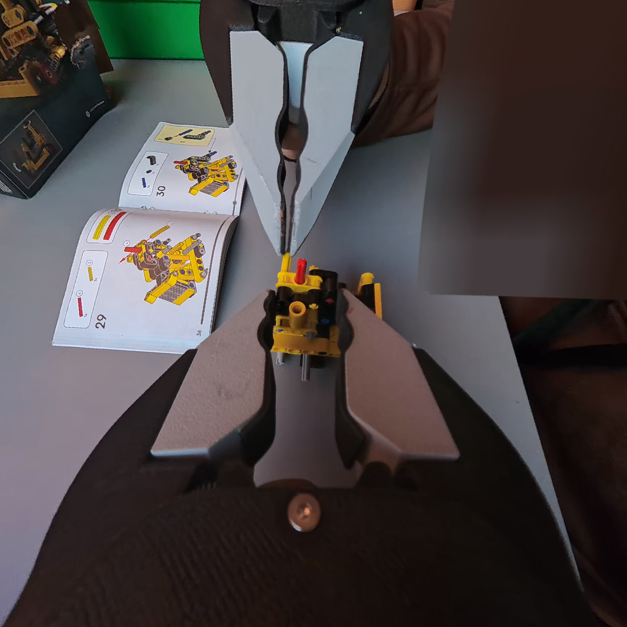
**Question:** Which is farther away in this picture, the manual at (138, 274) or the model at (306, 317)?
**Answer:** The manual.

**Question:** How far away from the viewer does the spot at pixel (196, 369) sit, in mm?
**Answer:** Approx. 84 mm.

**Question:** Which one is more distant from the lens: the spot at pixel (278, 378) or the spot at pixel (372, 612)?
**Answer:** The spot at pixel (278, 378).

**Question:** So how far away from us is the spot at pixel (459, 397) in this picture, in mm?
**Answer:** Approx. 77 mm.

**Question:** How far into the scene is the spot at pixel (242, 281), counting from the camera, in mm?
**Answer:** Approx. 203 mm.

